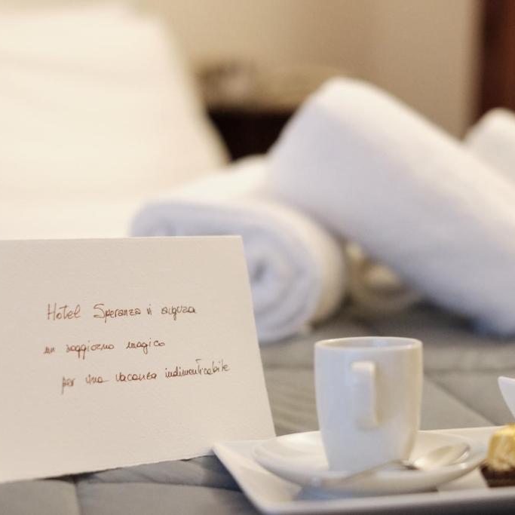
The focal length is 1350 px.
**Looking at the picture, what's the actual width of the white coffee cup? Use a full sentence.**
The white coffee cup is roughly 5.4 centimeters across.

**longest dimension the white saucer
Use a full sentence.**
In the real world, the longest dimension of the white saucer is about 11.6 centimeters.

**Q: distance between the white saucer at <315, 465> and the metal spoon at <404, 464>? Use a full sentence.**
A straight line from the white saucer at <315, 465> to the metal spoon at <404, 464> would be 5.1 centimeters long.

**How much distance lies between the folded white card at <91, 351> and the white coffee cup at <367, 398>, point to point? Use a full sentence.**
As the crow flies, the folded white card at <91, 351> to the white coffee cup at <367, 398> is 17.9 centimeters.

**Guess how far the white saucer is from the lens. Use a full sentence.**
Seen from the camera, the white saucer lies at a depth of 73.6 centimeters.

